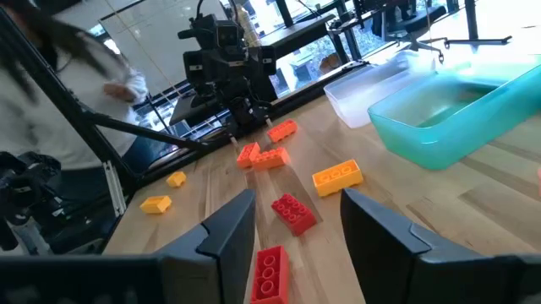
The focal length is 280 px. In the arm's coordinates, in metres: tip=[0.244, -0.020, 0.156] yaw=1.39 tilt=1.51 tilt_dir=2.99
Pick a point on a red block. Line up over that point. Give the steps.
Red block: pixel (296, 214)
Spot straight below the gripper: below the image
Gap right in the image ~ -0.049 m
Gap up in the image ~ 0.192 m
Image right, in the arm's axes = (cos(yaw), sin(yaw)) = (cos(1.39), sin(1.39)) = (0.180, 0.984)
Image up, in the arm's axes = (-sin(yaw), cos(yaw)) = (-0.984, 0.180)
Move = gap right * image right + gap up * image up = -0.049 * (0.180, 0.984) + 0.192 * (-0.984, 0.180) = (-0.198, -0.014) m
Target = tip + move = (0.244, -0.020) + (-0.198, -0.014) = (0.046, -0.034) m
Distance to move = sqrt((-0.198)**2 + (-0.014)**2) = 0.198 m
Lined up before the move (within 0.02 m)? 0.198 >= 0.02, so no
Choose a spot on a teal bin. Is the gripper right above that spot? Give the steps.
Teal bin: pixel (461, 112)
Spot straight below the gripper: below the image
Gap right in the image ~ 0.165 m
Gap up in the image ~ 0.196 m
Image right, in the arm's axes = (cos(yaw), sin(yaw)) = (cos(1.39), sin(1.39)) = (0.180, 0.984)
Image up, in the arm's axes = (-sin(yaw), cos(yaw)) = (-0.984, 0.180)
Move = gap right * image right + gap up * image up = 0.165 * (0.180, 0.984) + 0.196 * (-0.984, 0.180) = (-0.163, 0.198) m
Target = tip + move = (0.244, -0.020) + (-0.163, 0.198) = (0.081, 0.178) m
Distance to move = sqrt((-0.163)**2 + 0.198**2) = 0.256 m
Lined up (within 0.02 m)? 0.256 >= 0.02, so no
